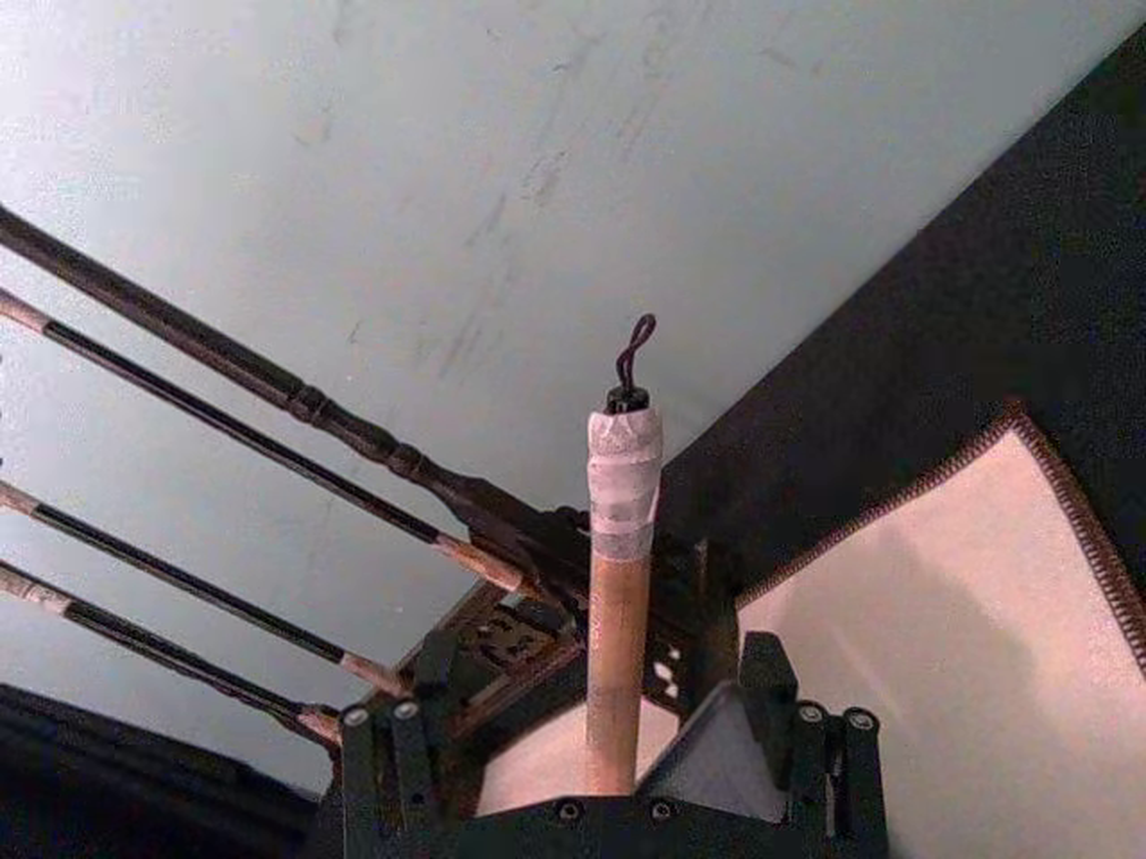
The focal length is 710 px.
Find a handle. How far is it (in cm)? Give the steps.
Position in the image: (618, 611)
Edges: (589, 599), (649, 600)
Span in the image = √((649 - 589)² + (600 - 599)²) = 60 px
Actual span ≈ 1.3 cm
Depth = focal length × actual span / span in the image = 710 × 1.3 / 60 = 15.4 cm
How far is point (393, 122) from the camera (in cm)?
36.1
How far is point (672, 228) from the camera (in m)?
0.373
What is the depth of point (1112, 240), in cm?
23.7
